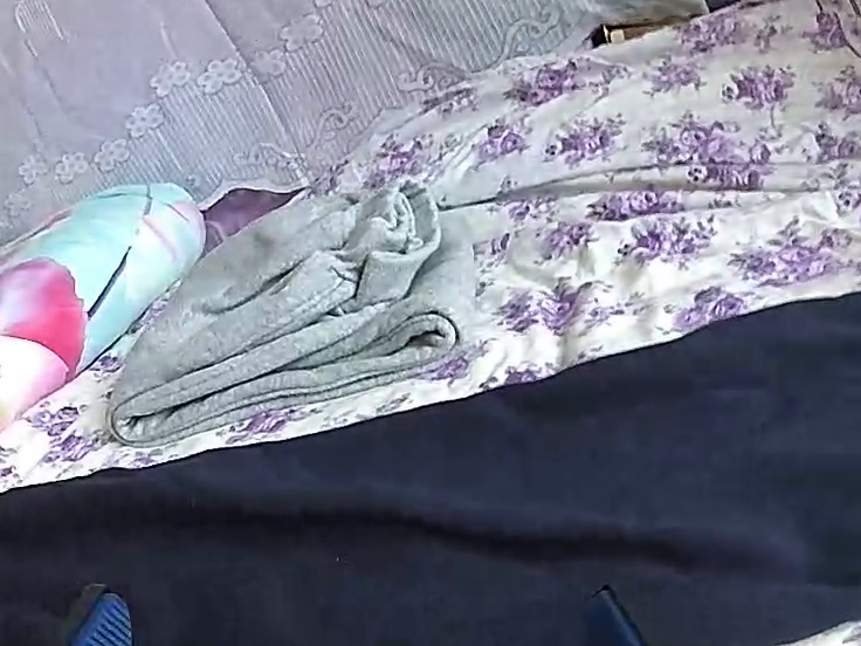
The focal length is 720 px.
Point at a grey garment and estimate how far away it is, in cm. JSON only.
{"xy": [332, 299], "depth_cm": 43.2}
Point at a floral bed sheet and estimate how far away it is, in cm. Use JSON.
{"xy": [658, 187], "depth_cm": 48.2}
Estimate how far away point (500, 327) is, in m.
0.423
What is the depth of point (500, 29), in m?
0.592
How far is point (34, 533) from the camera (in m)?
0.343
